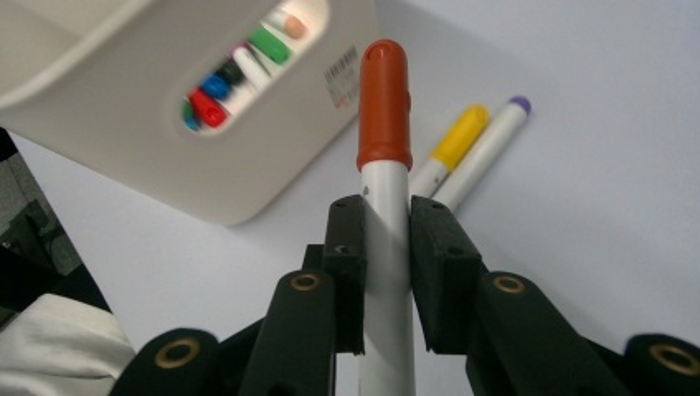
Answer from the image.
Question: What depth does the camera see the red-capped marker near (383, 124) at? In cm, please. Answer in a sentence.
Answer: The red-capped marker near (383, 124) is at a depth of 11.3 centimetres.

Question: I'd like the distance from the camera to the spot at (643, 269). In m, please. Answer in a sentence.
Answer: The estimated depth of the spot at (643, 269) from the camera is 0.178 metres.

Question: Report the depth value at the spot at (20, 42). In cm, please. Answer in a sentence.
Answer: From where the picture was taken, the spot at (20, 42) is about 24.5 centimetres away.

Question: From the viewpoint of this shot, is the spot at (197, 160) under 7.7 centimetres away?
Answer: No

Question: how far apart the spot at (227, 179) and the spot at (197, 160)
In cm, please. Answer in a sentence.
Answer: The spot at (227, 179) and the spot at (197, 160) sit about 2.4 centimetres from each other.

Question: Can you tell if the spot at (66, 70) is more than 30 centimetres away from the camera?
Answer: No

